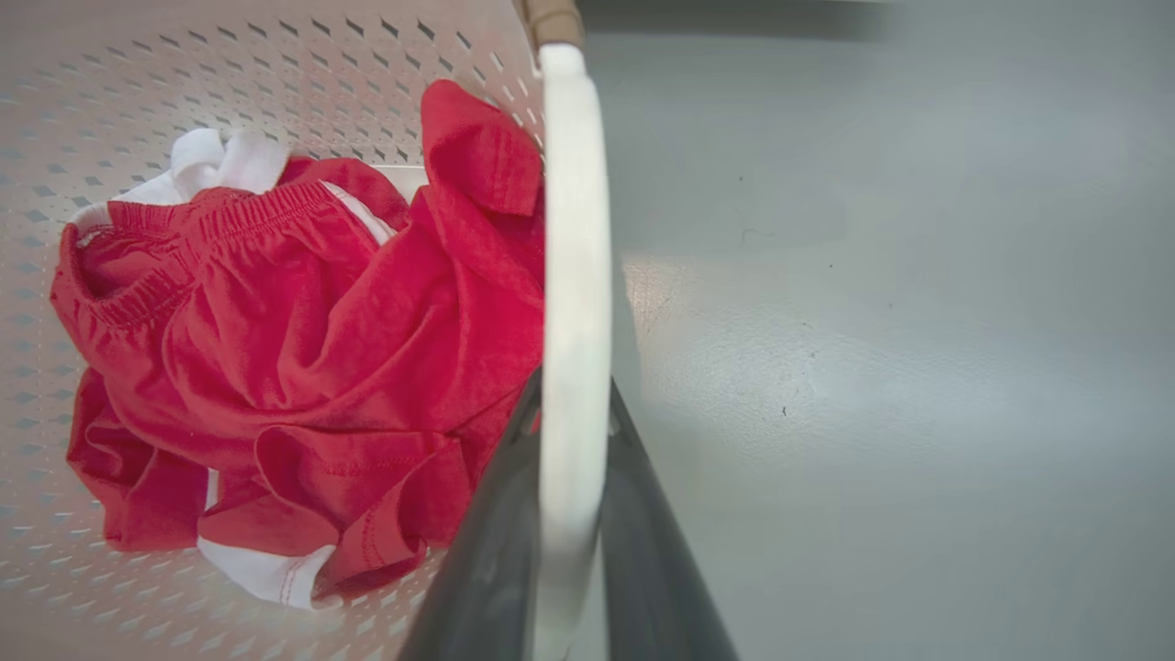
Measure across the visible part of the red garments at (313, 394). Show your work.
True span ~ 20.4 cm
Edge pixels: (288, 157), (335, 595)
Apparent span = sqrt((335 - 288)**2 + (595 - 157)**2) = 441 px
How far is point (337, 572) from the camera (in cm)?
17.7
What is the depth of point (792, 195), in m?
0.23
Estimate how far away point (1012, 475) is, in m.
0.20
